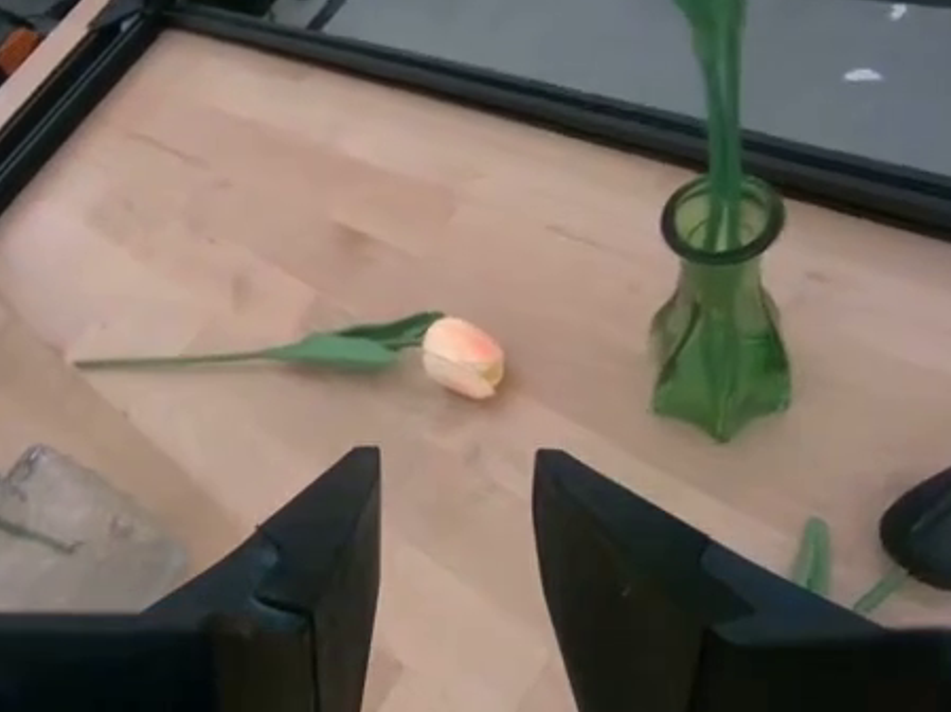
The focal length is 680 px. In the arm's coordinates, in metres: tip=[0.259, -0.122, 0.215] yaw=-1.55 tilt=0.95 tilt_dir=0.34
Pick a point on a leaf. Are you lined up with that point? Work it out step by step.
Leaf: pixel (814, 547)
Going straight down, the gripper lands at: (638, 639)
Gap right in the image ≈ 0.074 m
Gap up in the image ≈ 0.030 m
Image right, in the arm's axes = (cos(yaw), sin(yaw)) = (cos(-1.55), sin(-1.55)) = (0.021, -1.000)
Image up, in the arm's axes = (-sin(yaw), cos(yaw)) = (1.000, 0.021)
Move = gap right · image right + gap up · image up = 0.074 · (0.021, -1.000) + 0.030 · (1.000, 0.021) = (0.032, -0.073) m
New position = tip + move = (0.259, -0.122) + (0.032, -0.073) = (0.291, -0.195) m
Length of the move = √(0.032² + (-0.073)²) = 0.080 m
Lined up (within 0.02 m)? 0.080 ≥ 0.02, so no
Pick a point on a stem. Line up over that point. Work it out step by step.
Stem: pixel (894, 575)
Going straight down, the gripper lands at: (638, 639)
Gap right in the image ≈ 0.098 m
Gap up in the image ≈ 0.018 m
Image right, in the arm's axes = (cos(yaw), sin(yaw)) = (cos(-1.55), sin(-1.55)) = (0.021, -1.000)
Image up, in the arm's axes = (-sin(yaw), cos(yaw)) = (1.000, 0.021)
Move = gap right · image right + gap up · image up = 0.098 · (0.021, -1.000) + 0.018 · (1.000, 0.021) = (0.020, -0.098) m
New position = tip + move = (0.259, -0.122) + (0.020, -0.098) = (0.279, -0.220) m
Length of the move = √(0.020² + (-0.098)²) = 0.100 m
Already lined up (within 0.02 m)? 0.100 ≥ 0.02, so no
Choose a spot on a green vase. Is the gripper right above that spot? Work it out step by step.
Green vase: pixel (721, 352)
Going straight down, the gripper lands at: (638, 639)
Gap right in the image ≈ 0.055 m
Gap up in the image ≈ 0.097 m
Image right, in the arm's axes = (cos(yaw), sin(yaw)) = (cos(-1.55), sin(-1.55)) = (0.021, -1.000)
Image up, in the arm's axes = (-sin(yaw), cos(yaw)) = (1.000, 0.021)
Move = gap right · image right + gap up · image up = 0.055 · (0.021, -1.000) + 0.097 · (1.000, 0.021) = (0.098, -0.053) m
New position = tip + move = (0.259, -0.122) + (0.098, -0.053) = (0.357, -0.175) m
Length of the move = √(0.098² + (-0.053)²) = 0.111 m
Lined up (within 0.02 m)? 0.111 ≥ 0.02, so no
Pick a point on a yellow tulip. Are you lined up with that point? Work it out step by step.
Yellow tulip: pixel (462, 352)
Going straight down, the gripper lands at: (638, 639)
Gap right in the image ≈ -0.059 m
Gap up in the image ≈ 0.135 m
Image right, in the arm's axes = (cos(yaw), sin(yaw)) = (cos(-1.55), sin(-1.55)) = (0.021, -1.000)
Image up, in the arm's axes = (-sin(yaw), cos(yaw)) = (1.000, 0.021)
Move = gap right · image right + gap up · image up = -0.059 · (0.021, -1.000) + 0.135 · (1.000, 0.021) = (0.134, 0.062) m
New position = tip + move = (0.259, -0.122) + (0.134, 0.062) = (0.393, -0.060) m
Length of the move = √(0.134² + 0.062²) = 0.148 m
Lined up (within 0.02 m)? 0.148 ≥ 0.02, so no
